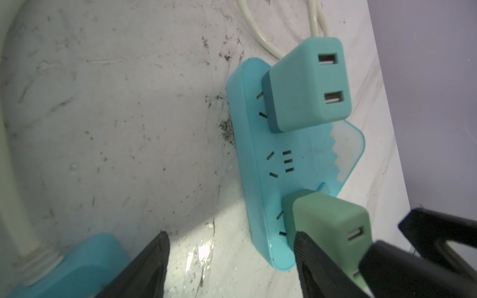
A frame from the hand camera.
Tell me the width of the teal socket block located at x=305, y=86 in the real world. Report lengths in millimeters. Roughly is fine.
49 mm.
Checking: how far is the green block adapter located at x=333, y=220 from the teal socket block located at x=305, y=86 (millimeters)? Roughly is fine.
66 mm.
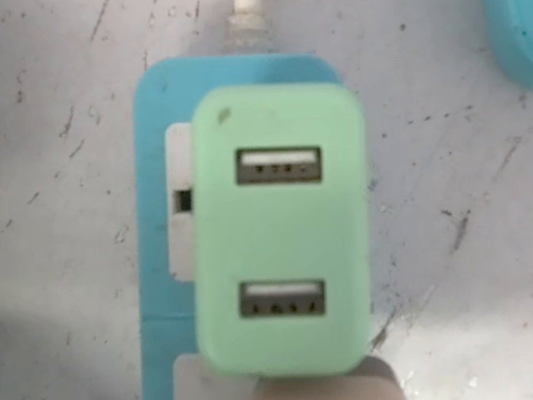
Tell me the width of the green block adapter located at x=279, y=142 in the real world. Report lengths in millimeters. Roughly is fine.
25 mm.
